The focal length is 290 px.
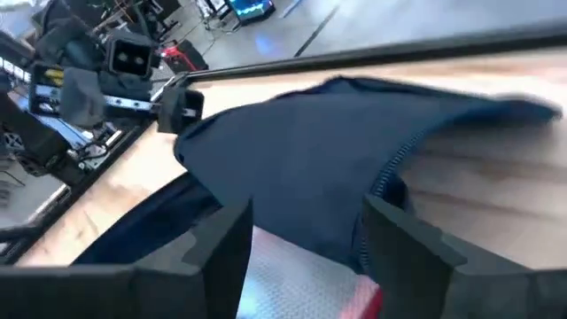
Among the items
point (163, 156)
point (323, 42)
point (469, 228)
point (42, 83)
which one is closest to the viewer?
point (469, 228)

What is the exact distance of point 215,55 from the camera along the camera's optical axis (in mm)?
3292

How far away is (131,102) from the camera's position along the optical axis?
1.172ft

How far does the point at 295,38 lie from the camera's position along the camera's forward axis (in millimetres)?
2546

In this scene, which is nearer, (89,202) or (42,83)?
(42,83)

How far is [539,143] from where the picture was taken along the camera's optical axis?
9.14 inches

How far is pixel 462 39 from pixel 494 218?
23.0 cm

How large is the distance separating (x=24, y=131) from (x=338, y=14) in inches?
93.59

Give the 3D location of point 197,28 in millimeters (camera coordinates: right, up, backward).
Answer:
(-1295, 1980, -4388)

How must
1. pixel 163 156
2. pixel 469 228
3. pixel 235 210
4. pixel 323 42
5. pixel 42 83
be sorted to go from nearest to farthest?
pixel 235 210, pixel 469 228, pixel 42 83, pixel 163 156, pixel 323 42

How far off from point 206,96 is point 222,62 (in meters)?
2.545

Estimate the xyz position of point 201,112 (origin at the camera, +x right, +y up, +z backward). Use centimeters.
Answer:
(-11.3, 6.4, -40.7)

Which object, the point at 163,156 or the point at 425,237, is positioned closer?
the point at 425,237

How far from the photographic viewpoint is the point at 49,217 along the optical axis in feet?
2.026

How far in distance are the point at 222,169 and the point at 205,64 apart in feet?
10.168

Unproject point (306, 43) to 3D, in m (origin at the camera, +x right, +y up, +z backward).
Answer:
(0.202, 0.937, -2.355)

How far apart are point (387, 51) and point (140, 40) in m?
0.324

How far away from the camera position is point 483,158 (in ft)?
0.820

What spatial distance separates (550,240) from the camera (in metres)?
0.189

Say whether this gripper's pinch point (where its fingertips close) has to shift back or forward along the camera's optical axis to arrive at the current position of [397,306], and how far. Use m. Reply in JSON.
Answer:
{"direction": "back", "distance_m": 0.028}

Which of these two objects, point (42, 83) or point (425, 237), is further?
point (42, 83)

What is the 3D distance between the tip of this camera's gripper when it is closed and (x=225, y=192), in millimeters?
160

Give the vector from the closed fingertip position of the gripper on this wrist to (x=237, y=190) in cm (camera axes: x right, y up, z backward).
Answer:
(-4.9, -0.8, -14.0)

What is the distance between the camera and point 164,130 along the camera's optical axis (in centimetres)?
37.3

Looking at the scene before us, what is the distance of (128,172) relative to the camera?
605mm

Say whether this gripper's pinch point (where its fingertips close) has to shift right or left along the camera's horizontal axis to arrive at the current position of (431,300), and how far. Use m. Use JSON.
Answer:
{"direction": "right", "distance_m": 0.024}

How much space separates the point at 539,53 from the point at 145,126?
742mm
